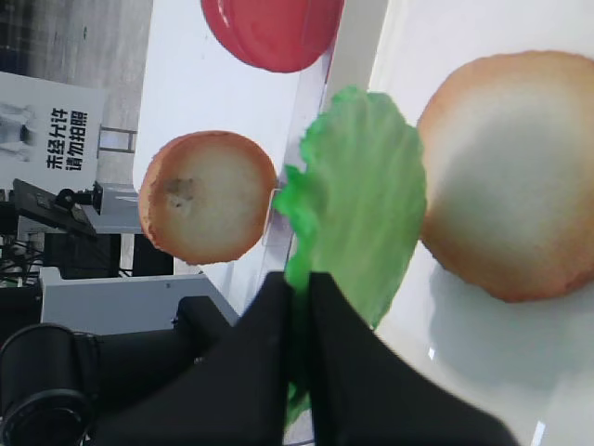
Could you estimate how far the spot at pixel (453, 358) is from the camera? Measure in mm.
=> 213 millimetres
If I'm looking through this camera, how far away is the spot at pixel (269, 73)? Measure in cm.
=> 37 centimetres
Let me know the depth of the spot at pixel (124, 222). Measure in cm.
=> 129 centimetres
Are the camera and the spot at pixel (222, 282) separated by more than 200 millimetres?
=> yes
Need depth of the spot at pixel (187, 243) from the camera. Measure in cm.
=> 30 centimetres
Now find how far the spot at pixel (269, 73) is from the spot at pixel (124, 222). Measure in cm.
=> 105 centimetres
